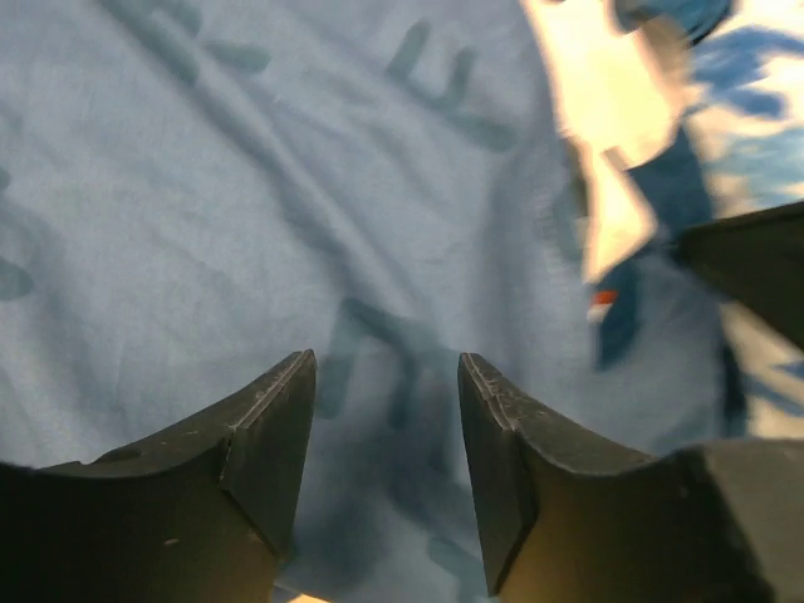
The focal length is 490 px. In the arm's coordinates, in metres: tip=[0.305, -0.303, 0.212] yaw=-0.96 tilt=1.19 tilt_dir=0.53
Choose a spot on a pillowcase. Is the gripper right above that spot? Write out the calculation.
Pillowcase: at (251, 226)
Spot straight below the gripper: (379, 370)
Offset right in the image: about -0.043 m
Offset up in the image: about 0.043 m
Image right, in the arm's axes = (cos(yaw), sin(yaw)) = (cos(-0.96), sin(-0.96)) = (0.574, -0.819)
Image up, in the arm's axes = (-sin(yaw), cos(yaw)) = (0.819, 0.574)
Move = offset right * image right + offset up * image up = -0.043 * (0.574, -0.819) + 0.043 * (0.819, 0.574) = (0.011, 0.060) m
New position = tip + move = (0.305, -0.303) + (0.011, 0.060) = (0.316, -0.243) m
Distance to move = sqrt(0.011^2 + 0.060^2) = 0.061 m
Lined up (within 0.02 m)? 0.061 >= 0.02, so no
